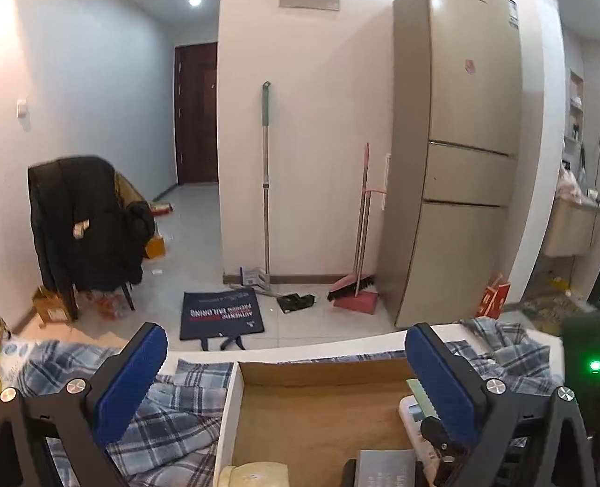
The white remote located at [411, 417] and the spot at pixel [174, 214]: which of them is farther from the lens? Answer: The spot at pixel [174, 214].
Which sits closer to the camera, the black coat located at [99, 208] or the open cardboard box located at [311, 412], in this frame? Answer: The open cardboard box.
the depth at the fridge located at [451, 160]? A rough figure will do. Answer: 40 in.
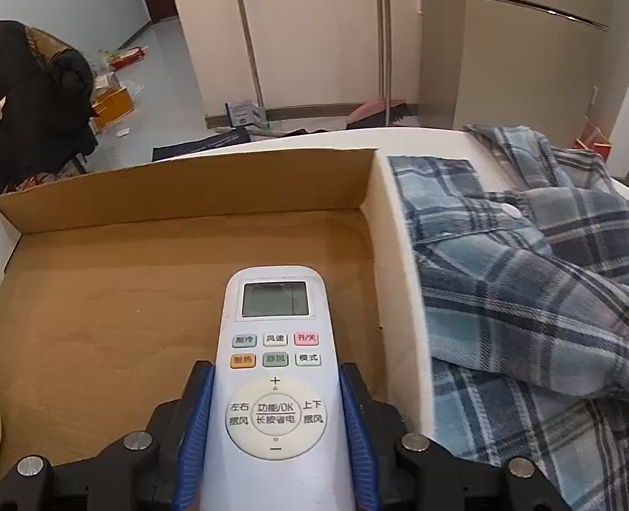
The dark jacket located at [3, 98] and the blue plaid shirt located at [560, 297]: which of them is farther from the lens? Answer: The dark jacket.
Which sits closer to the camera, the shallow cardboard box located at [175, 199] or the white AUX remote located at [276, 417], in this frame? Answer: The white AUX remote.
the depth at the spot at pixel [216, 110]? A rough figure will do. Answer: 60 in.
